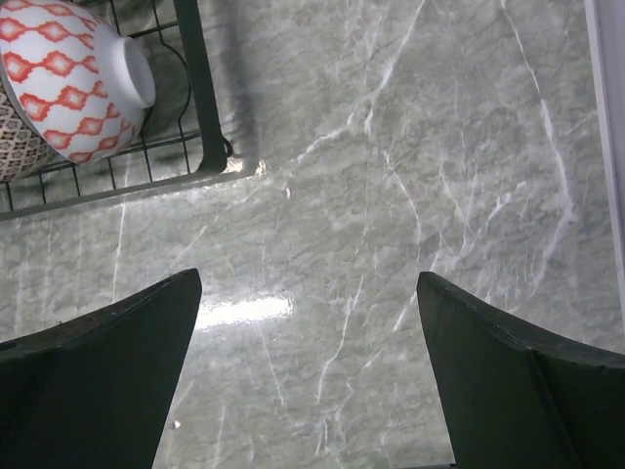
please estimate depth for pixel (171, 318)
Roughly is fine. Pixel (171, 318) is at a depth of 12 centimeters.
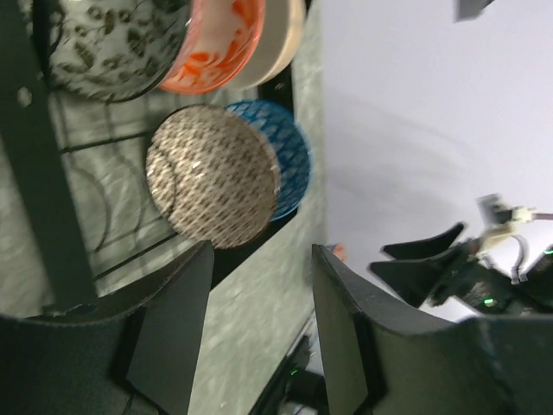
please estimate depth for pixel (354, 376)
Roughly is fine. Pixel (354, 376) is at a depth of 7 centimeters.
